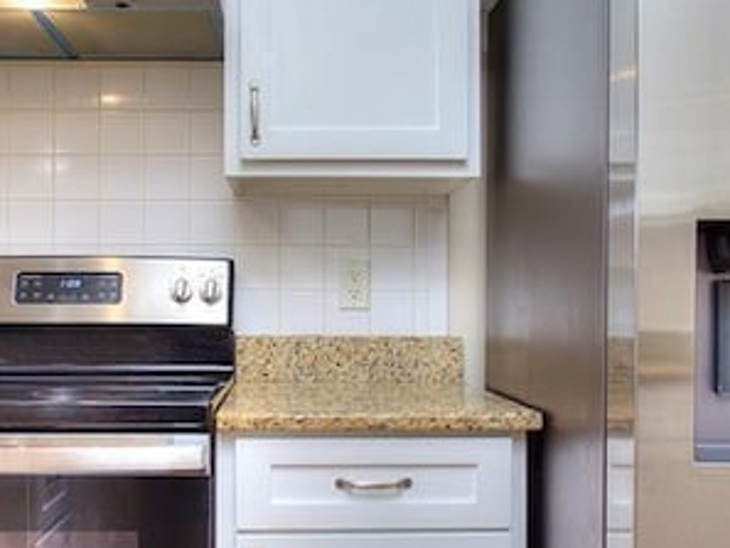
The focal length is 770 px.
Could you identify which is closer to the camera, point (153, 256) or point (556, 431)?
point (556, 431)

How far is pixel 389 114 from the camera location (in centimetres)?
151

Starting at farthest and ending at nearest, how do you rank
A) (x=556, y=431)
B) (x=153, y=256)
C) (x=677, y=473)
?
(x=153, y=256) → (x=556, y=431) → (x=677, y=473)

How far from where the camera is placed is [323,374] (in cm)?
179

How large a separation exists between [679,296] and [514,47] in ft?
2.22

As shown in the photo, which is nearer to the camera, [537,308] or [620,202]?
[620,202]

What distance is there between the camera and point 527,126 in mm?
1466

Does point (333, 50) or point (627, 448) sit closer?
point (627, 448)

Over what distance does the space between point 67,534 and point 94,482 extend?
0.32ft

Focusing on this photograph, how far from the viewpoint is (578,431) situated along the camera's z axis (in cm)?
120

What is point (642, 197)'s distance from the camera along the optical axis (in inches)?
41.5

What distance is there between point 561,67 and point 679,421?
1.91ft

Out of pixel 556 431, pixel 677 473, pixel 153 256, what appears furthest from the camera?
pixel 153 256

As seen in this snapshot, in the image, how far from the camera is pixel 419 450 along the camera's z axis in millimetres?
1291

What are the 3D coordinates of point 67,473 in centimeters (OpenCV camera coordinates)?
(-48, 32, 119)

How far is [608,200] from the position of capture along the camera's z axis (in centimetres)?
110

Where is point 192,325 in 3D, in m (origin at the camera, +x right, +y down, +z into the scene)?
(-0.39, 0.12, 1.70)

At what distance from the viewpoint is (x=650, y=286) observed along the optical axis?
1.05 m

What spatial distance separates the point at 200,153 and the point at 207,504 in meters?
0.90

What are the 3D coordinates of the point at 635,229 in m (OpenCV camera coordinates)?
(0.35, -0.06, 1.06)

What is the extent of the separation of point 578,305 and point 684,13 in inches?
16.9

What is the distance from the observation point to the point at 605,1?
1.12 m

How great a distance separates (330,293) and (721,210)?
0.96 m
